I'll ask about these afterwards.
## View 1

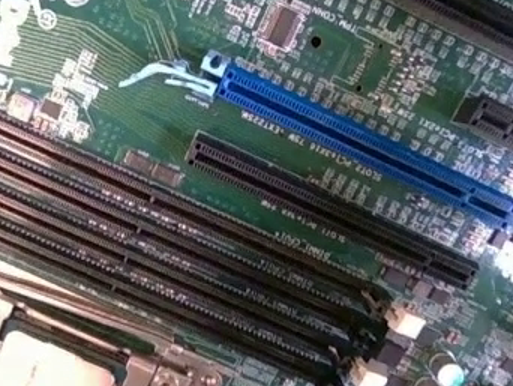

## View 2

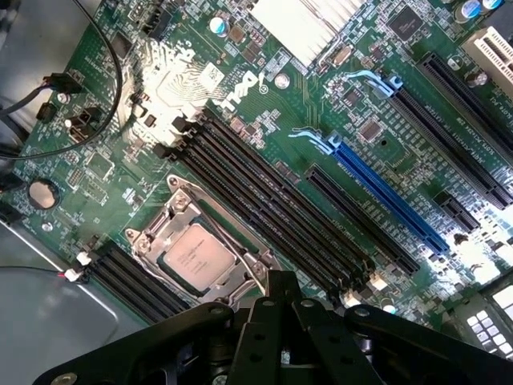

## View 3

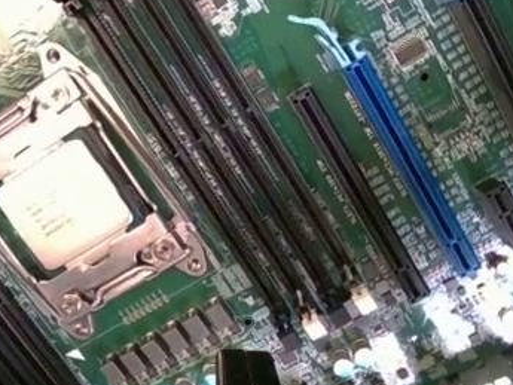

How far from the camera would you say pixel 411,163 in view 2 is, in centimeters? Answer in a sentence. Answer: The camera is separated from pixel 411,163 in view 2 by 17.8 cm.
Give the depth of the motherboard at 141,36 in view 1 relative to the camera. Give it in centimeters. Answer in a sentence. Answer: The distance between the lens and the motherboard at 141,36 in view 1 is 16.7 cm.
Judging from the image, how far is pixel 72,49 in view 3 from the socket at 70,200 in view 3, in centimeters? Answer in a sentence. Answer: Measured point to point, pixel 72,49 in view 3 and the socket at 70,200 in view 3 are 5.4 cm apart.
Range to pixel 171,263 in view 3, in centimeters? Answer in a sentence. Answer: From where the picture was taken, pixel 171,263 in view 3 is about 22.2 cm away.
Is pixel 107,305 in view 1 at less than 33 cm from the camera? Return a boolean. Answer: True
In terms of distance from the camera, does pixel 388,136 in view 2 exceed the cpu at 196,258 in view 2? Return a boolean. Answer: False
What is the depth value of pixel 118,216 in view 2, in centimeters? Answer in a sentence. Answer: Seen from the camera, pixel 118,216 in view 2 lies at a depth of 22.6 cm.
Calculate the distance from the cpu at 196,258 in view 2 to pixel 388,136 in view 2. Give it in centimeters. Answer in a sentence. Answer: Taking depth into account, the cpu at 196,258 in view 2 and pixel 388,136 in view 2 are 14.3 cm apart.
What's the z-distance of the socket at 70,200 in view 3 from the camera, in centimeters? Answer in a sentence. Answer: The socket at 70,200 in view 3 has a depth from the camera of 21.2 cm.
